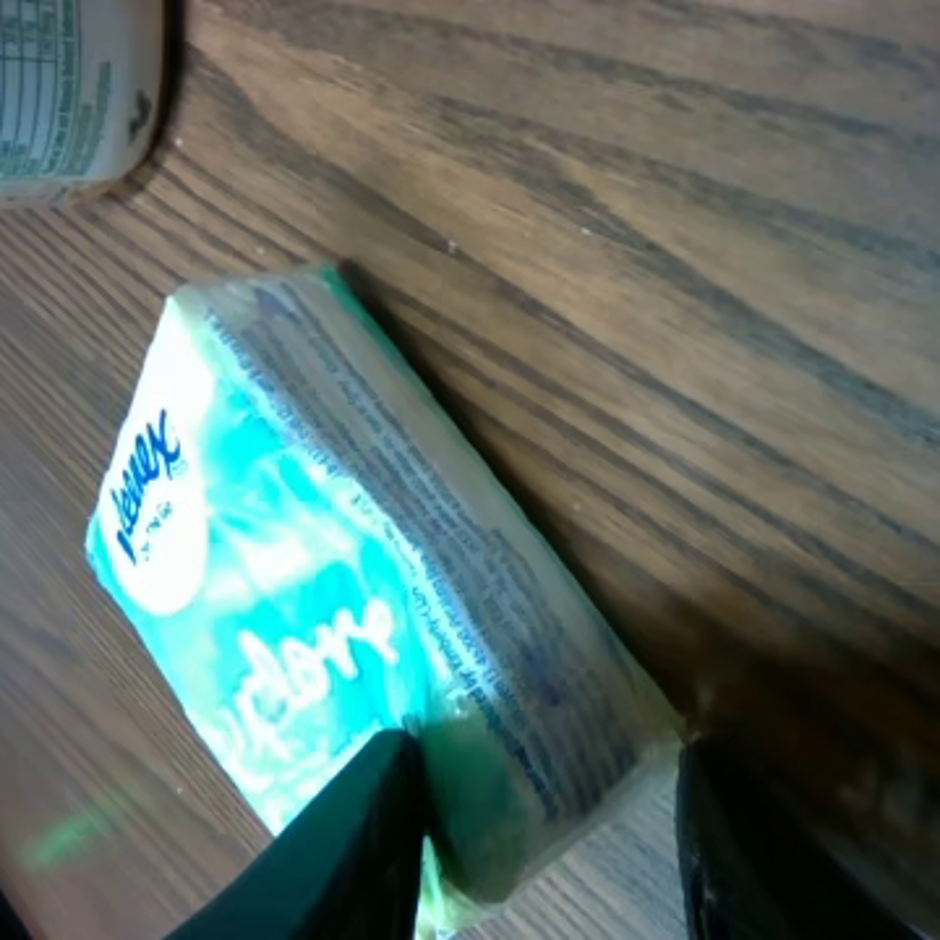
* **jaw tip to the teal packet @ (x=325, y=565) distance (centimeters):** 3.5
